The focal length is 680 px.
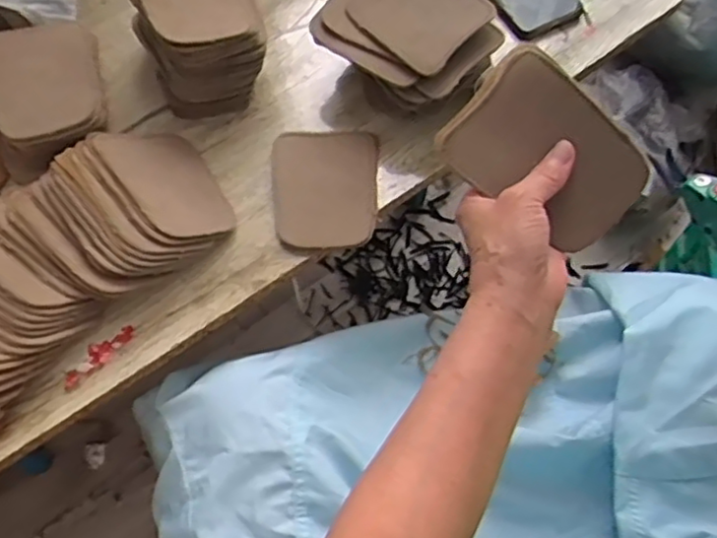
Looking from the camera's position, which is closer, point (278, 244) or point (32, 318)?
point (32, 318)

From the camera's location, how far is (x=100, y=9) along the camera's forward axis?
0.73 metres

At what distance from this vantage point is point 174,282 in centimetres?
58.9

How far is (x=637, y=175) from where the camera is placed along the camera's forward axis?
44.2 centimetres

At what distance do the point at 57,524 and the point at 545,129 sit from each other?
3.042 feet

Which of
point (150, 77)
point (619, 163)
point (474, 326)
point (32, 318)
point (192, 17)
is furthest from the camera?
point (150, 77)

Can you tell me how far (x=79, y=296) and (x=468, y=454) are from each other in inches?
12.92

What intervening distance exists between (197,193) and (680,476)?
1.496 feet

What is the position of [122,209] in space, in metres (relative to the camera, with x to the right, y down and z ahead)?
(-0.189, -0.048, 0.546)

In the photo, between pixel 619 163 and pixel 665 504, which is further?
pixel 665 504

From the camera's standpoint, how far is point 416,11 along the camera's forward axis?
0.60 m

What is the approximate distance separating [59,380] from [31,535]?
611 millimetres

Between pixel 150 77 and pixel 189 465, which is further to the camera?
pixel 150 77

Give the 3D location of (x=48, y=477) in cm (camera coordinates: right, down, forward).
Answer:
(-47.1, 31.6, 103.7)

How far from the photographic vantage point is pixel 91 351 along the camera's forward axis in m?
0.55

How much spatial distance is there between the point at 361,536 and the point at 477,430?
0.08 metres

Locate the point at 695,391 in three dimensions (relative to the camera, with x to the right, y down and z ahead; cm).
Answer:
(26.9, 9.8, 54.4)

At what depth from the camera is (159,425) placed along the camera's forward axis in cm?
56.8

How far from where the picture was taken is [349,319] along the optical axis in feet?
3.75

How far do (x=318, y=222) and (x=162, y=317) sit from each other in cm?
15.4

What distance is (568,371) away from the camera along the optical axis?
2.133ft

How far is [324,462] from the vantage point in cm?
52.6

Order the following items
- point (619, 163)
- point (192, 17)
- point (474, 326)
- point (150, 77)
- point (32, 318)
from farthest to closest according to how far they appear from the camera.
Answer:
1. point (150, 77)
2. point (192, 17)
3. point (32, 318)
4. point (619, 163)
5. point (474, 326)
